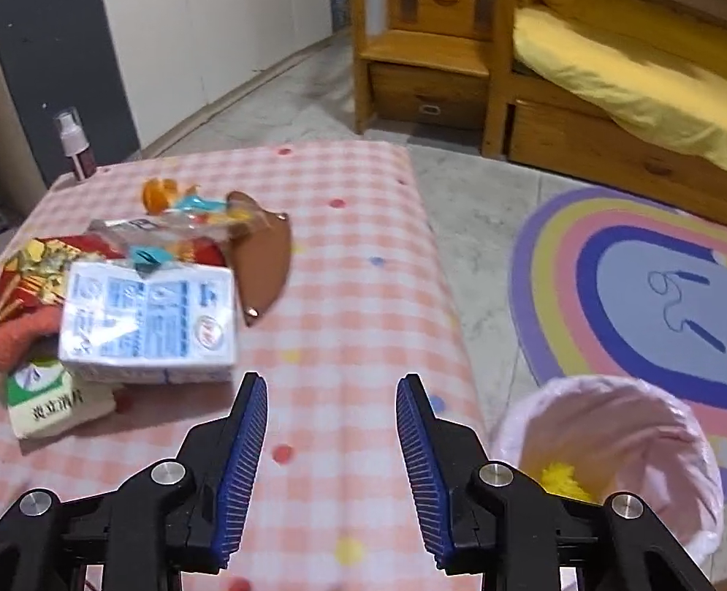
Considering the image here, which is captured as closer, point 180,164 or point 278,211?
point 278,211

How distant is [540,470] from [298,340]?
38.2cm

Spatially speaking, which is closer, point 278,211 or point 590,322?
point 278,211

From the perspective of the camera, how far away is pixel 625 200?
1.17 metres

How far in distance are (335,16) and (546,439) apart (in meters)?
2.51

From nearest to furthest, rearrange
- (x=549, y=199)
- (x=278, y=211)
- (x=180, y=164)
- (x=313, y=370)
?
(x=313, y=370), (x=278, y=211), (x=180, y=164), (x=549, y=199)

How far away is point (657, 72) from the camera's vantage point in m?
1.04

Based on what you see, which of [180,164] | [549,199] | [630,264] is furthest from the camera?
[549,199]

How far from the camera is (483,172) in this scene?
49.81 inches

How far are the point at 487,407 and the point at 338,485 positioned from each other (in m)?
0.56

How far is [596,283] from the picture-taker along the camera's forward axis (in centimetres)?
93.4

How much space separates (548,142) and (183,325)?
1.25 m

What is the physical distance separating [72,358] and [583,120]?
1.31 meters

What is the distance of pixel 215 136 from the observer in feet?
4.88

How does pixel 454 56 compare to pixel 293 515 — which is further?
pixel 454 56

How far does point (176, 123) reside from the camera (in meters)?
1.43

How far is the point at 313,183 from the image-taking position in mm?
444

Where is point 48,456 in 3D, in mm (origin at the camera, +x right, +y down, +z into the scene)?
(-202, 108, 228)

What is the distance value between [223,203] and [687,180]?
4.362 feet

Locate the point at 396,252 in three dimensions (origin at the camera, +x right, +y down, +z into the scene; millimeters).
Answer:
(27, -35, 372)

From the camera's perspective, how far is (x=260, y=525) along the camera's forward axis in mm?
212

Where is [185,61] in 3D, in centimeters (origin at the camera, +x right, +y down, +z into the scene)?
(-62.4, -83.4, 135.9)

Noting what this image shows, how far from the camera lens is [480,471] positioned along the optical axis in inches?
3.02
